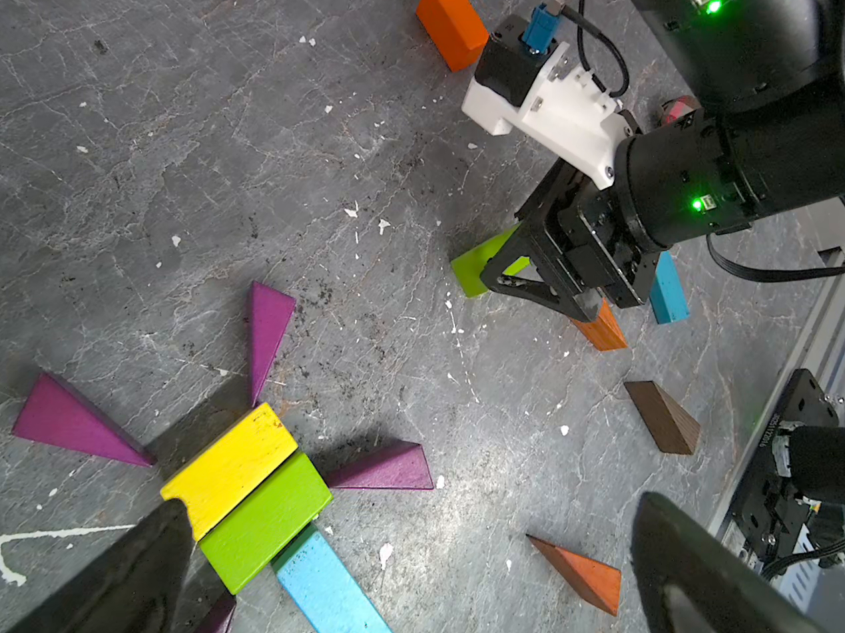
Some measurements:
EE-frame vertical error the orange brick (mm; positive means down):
-95
